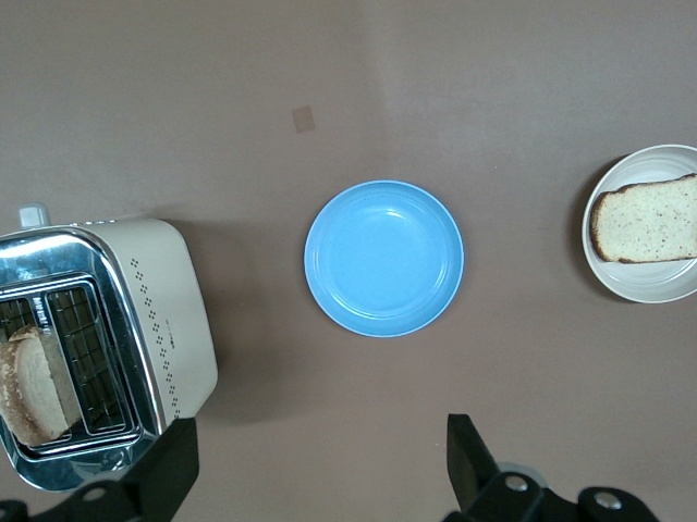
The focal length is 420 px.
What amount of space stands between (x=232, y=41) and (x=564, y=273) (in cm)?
51.4

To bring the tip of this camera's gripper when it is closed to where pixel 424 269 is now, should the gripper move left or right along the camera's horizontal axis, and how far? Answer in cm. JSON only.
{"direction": "right", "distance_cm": 10.3}

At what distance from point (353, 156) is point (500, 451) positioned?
0.456m

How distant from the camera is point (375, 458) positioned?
593 mm

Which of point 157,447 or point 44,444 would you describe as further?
point 44,444

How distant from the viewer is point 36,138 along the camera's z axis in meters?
0.525

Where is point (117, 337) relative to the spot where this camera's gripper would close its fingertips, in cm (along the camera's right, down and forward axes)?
(-20.1, 0.3, 21.3)

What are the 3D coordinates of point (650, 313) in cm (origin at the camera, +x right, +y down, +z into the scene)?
(40.2, 6.5, 56.3)

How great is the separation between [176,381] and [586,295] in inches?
20.26

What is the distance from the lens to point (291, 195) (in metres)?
0.538

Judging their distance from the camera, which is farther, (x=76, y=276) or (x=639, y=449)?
(x=639, y=449)

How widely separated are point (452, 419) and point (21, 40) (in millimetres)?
654

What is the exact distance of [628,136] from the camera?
52.8cm

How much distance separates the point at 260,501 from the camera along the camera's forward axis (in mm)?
603

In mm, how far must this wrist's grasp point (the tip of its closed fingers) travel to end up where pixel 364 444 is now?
466

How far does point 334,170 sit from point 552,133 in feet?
0.912

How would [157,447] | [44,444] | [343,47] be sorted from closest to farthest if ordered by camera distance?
[157,447], [44,444], [343,47]

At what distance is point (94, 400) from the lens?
1.301ft

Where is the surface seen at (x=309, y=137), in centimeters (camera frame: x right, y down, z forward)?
(-5.3, -16.0, 52.7)

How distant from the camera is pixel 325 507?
60.5 cm

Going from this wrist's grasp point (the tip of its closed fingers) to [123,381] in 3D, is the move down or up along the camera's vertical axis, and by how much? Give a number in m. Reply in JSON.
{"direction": "down", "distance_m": 0.044}

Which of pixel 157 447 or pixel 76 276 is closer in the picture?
pixel 157 447

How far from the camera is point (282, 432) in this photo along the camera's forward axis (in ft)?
1.924

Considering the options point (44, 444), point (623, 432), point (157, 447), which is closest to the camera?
point (157, 447)

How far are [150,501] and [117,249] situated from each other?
0.323 meters

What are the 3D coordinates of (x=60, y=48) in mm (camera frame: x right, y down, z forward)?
(-355, -265, 510)

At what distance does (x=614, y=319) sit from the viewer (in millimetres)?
564
